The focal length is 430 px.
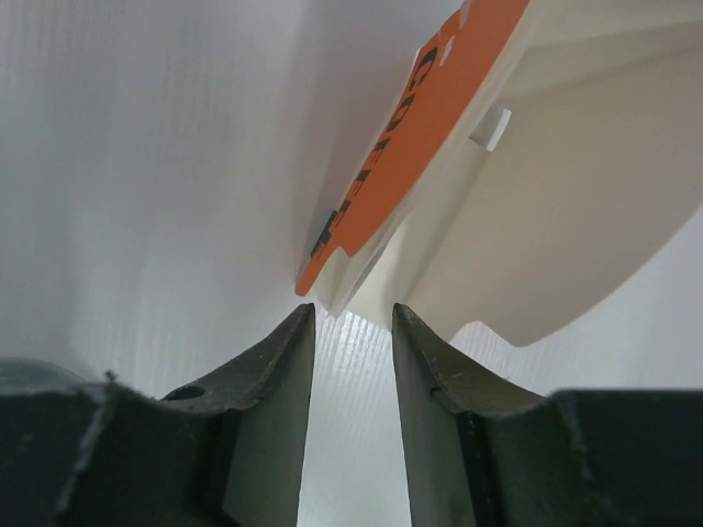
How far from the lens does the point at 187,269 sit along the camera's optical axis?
196 mm

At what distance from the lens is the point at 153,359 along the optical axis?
0.659 ft

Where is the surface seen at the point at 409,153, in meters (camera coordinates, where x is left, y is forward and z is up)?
(-0.015, 0.122, 0.032)

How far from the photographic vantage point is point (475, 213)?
196 millimetres

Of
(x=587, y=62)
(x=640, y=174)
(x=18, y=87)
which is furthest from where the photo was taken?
(x=18, y=87)

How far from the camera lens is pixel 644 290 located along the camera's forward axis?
24.8cm

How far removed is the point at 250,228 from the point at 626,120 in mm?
149

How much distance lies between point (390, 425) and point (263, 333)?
8.7 cm

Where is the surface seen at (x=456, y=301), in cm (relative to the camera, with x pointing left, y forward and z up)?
(-4.2, 18.0, -1.5)

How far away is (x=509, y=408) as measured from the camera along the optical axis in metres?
0.066

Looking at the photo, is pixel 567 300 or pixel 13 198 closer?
pixel 567 300

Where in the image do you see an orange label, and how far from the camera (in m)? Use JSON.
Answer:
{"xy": [439, 121], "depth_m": 0.106}

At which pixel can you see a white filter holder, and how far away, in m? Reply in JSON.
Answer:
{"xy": [527, 198], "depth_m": 0.158}

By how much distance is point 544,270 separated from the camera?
0.436 ft

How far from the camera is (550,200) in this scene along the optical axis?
0.143 meters

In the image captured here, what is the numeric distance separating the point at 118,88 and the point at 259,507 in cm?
17.5

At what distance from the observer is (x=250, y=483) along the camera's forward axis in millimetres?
64

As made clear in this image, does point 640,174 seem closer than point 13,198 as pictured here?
Yes

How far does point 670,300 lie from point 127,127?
0.303m
